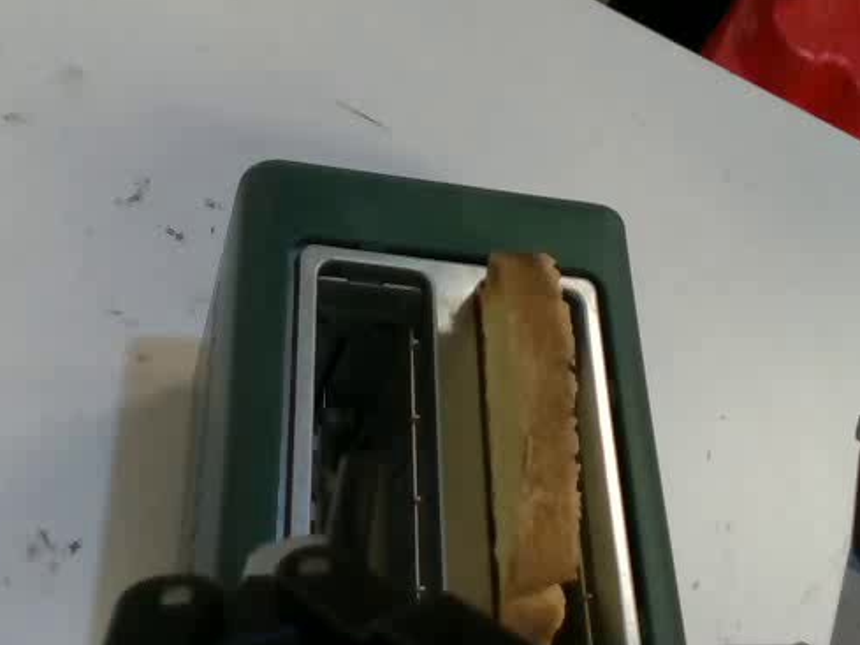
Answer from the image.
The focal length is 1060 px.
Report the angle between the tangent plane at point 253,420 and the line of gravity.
80 deg.

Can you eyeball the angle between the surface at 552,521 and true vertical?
54 deg.

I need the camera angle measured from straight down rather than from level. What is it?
33 deg.

